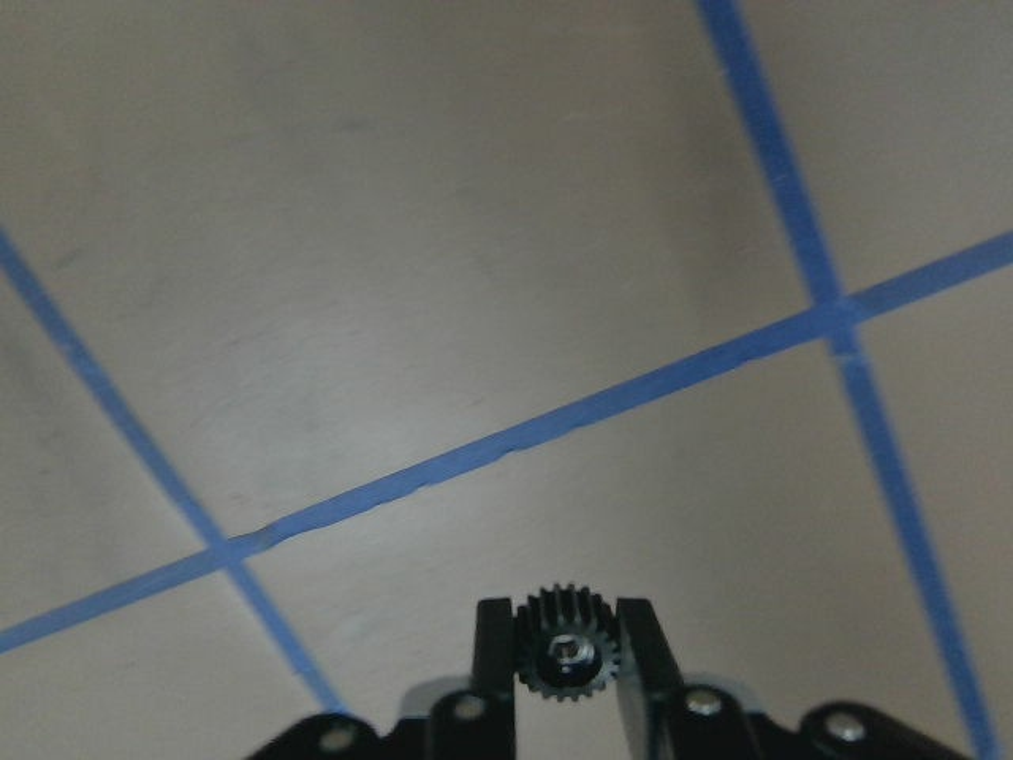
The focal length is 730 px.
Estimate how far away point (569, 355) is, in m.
0.242
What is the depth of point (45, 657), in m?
0.315
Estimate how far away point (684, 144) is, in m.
0.214
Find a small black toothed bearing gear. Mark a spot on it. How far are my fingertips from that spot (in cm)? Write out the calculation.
Where the fingertips would meet: pixel (565, 650), depth ≈ 16.0 cm
Small black toothed bearing gear: pixel (567, 632), depth ≈ 14.3 cm
Ahead = object depth - fingertip depth = 14.3 - 16.0 = -1.7 cm
Right of the fingertips ≈ -0.1 cm
Down from the fingertips ≈ -1.0 cm
Straight-line distance = √(ahead² + right² + down²) = √((-1.7)² + (-0.1)² + (-1.0)²) = 2.0 cm
